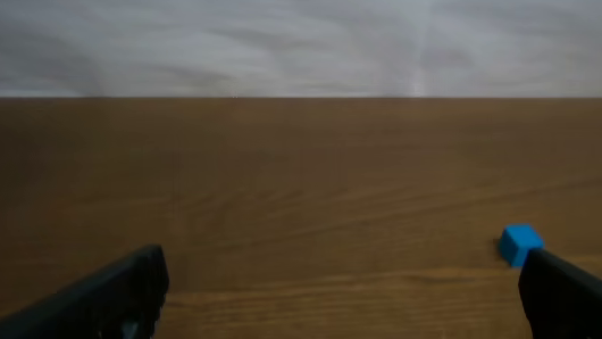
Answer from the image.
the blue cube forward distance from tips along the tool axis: 20.0 cm.
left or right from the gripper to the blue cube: Right.
